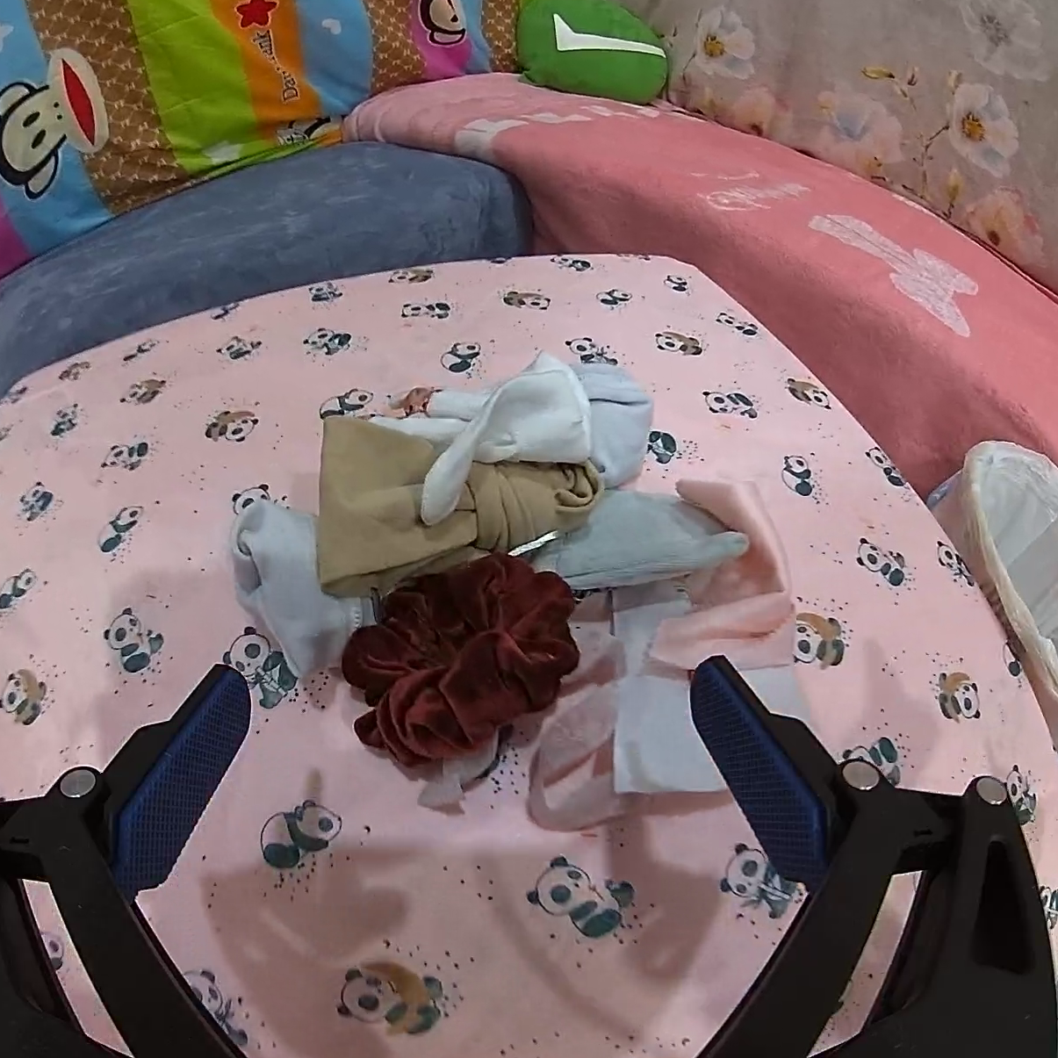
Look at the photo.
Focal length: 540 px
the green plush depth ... 83.7 cm
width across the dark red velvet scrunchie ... 7.1 cm
